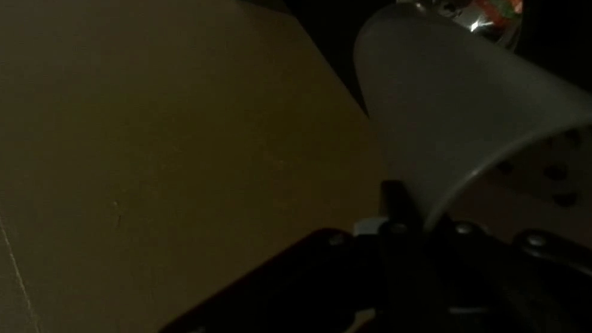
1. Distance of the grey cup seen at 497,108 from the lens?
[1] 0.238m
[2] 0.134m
[2] 0.134m
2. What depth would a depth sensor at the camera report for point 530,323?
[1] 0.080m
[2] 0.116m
[1] 0.080m
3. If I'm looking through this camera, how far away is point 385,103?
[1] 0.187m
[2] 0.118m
[1] 0.187m
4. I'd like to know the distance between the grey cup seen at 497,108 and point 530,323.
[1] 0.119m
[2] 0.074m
[2] 0.074m
